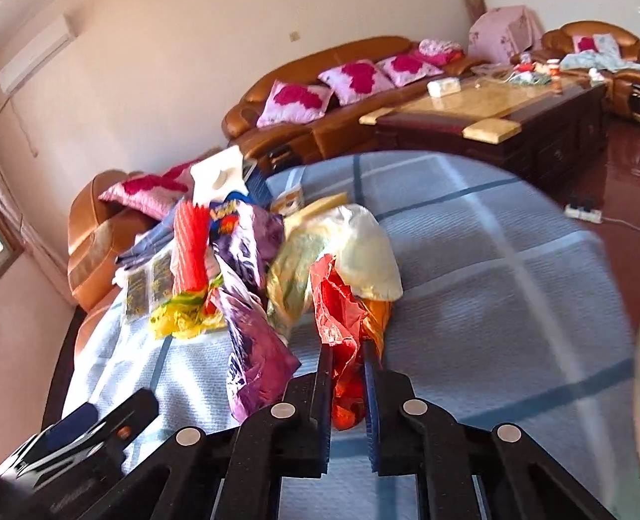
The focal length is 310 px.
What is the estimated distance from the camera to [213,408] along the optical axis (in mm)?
198

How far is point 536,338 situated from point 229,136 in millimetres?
2554

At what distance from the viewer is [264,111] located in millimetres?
2084

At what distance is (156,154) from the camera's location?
2.290 meters

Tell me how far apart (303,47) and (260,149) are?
1.422 meters

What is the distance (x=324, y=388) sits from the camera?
0.085 metres

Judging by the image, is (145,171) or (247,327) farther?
(145,171)

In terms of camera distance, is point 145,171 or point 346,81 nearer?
point 346,81

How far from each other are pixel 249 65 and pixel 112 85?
123.0 centimetres

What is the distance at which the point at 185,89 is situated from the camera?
7.075 ft

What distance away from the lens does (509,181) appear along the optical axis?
24.9 cm

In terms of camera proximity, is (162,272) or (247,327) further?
(162,272)

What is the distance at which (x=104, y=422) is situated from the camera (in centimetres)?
10.4

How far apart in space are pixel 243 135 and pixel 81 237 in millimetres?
1376

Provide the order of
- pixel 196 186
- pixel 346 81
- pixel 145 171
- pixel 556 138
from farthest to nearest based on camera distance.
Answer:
pixel 145 171
pixel 346 81
pixel 556 138
pixel 196 186

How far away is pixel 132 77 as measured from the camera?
1.902 m

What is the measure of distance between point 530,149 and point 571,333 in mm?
1002

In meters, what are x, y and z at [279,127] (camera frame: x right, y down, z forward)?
(-0.276, -0.869, 1.882)

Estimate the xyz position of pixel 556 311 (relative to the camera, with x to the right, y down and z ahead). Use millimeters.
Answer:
(136, 29, 138)

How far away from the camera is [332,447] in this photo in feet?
0.479

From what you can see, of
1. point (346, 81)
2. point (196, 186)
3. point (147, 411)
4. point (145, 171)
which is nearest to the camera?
point (147, 411)

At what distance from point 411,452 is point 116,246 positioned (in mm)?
1441

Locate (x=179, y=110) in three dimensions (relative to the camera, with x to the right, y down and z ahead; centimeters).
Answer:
(-121.8, -127.8, 221.3)
